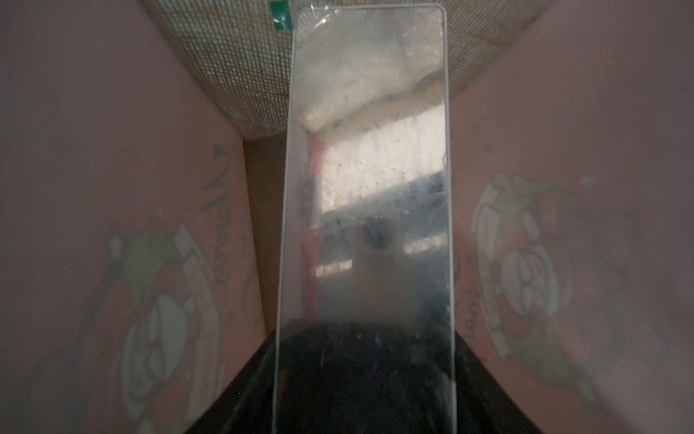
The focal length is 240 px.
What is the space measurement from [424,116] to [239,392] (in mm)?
99

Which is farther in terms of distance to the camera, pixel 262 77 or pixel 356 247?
pixel 262 77

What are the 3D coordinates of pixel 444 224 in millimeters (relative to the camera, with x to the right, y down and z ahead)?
(30, 6, 84)

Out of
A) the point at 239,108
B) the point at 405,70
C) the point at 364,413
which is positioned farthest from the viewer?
the point at 239,108

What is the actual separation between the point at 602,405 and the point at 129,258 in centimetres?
18.6

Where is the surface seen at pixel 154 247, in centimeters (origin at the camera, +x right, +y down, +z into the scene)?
(-6.7, 1.3, 8.0)

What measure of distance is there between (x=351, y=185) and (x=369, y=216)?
0.49 inches

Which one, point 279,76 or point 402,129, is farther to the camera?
point 279,76

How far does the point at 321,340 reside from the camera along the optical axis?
0.077 meters

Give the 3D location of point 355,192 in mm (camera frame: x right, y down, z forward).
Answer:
(-1, -4, 87)

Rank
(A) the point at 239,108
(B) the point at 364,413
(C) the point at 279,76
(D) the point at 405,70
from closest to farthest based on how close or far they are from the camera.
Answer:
(B) the point at 364,413, (D) the point at 405,70, (C) the point at 279,76, (A) the point at 239,108

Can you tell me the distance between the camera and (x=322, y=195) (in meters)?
0.087

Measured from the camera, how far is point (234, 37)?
0.094 metres

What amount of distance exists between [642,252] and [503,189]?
6.6cm

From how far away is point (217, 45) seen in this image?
96 mm

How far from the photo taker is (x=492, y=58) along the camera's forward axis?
0.147 meters

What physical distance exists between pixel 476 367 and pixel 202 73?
0.148m

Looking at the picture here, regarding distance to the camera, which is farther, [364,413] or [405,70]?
[405,70]

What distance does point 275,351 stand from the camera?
0.077 metres

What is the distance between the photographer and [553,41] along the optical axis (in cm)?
11.7

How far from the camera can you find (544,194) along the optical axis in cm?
12.5

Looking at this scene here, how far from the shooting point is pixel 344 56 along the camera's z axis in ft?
0.310

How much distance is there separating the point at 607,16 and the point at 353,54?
10.4cm
